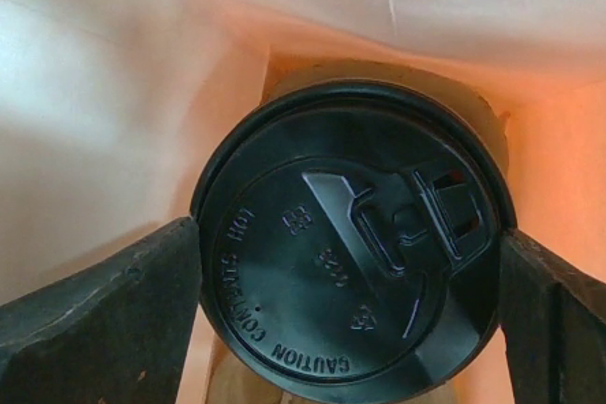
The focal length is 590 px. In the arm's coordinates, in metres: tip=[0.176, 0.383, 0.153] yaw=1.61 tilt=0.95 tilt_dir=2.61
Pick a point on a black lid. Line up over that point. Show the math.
Black lid: at (354, 209)
Going straight down, the gripper lands at: (347, 235)
Error right in the image ≈ -0.002 m
Error up in the image ≈ 0.008 m
Image right, in the arm's axes = (cos(yaw), sin(yaw)) = (cos(1.61), sin(1.61)) = (-0.039, 0.999)
Image up, in the arm's axes = (-sin(yaw), cos(yaw)) = (-0.999, -0.039)
Move = error right · image right + error up · image up = -0.002 · (-0.039, 0.999) + 0.008 · (-0.999, -0.039) = (-0.008, -0.002) m
Goal = tip + move = (0.176, 0.383) + (-0.008, -0.002) = (0.168, 0.381) m
Length of the move = √((-0.008)² + (-0.002)²) = 0.008 m
Lined up to begin with (within 0.02 m)? 0.008 < 0.02, so yes
